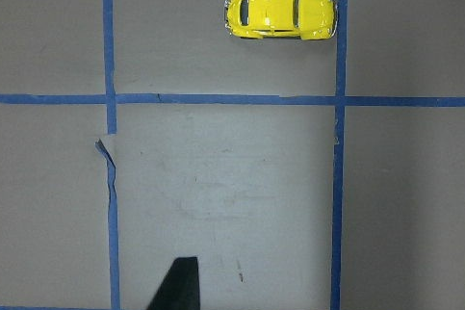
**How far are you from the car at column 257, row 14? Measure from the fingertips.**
approx. 0.311 m

